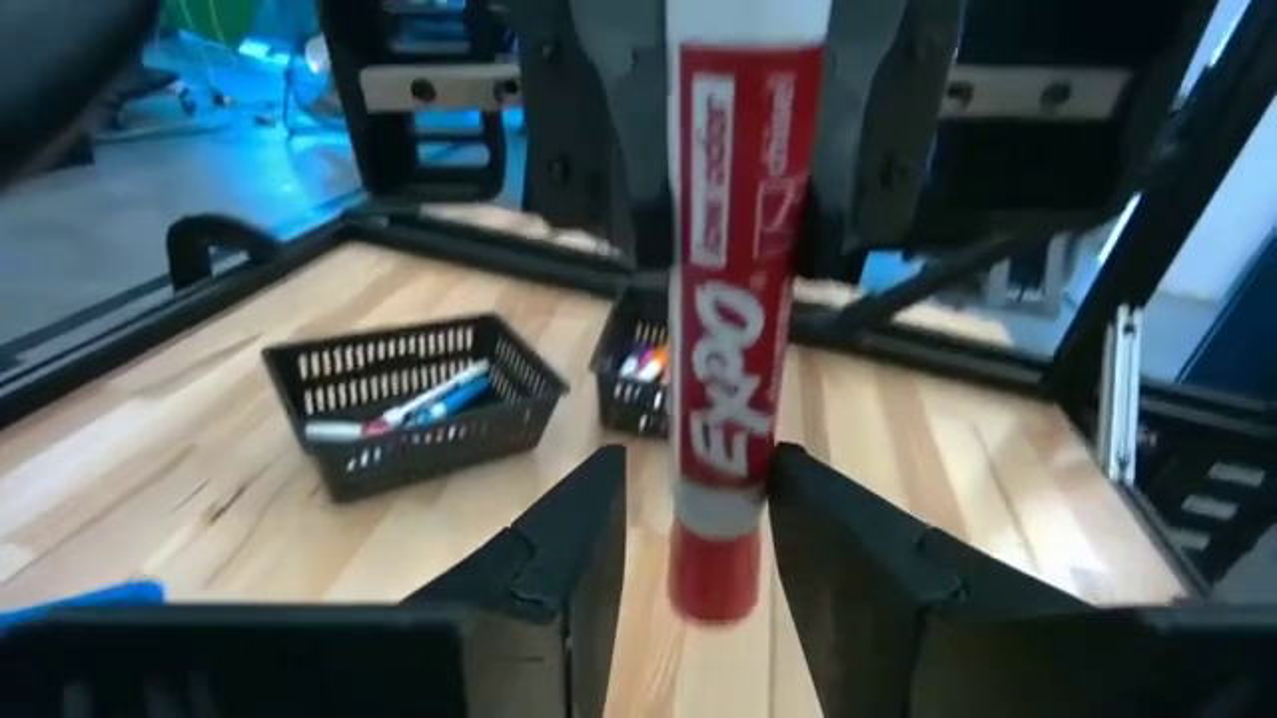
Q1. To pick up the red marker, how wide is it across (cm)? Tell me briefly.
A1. About 1.7cm, judging by the image.

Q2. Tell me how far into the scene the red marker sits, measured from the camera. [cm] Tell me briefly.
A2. 9.2cm.

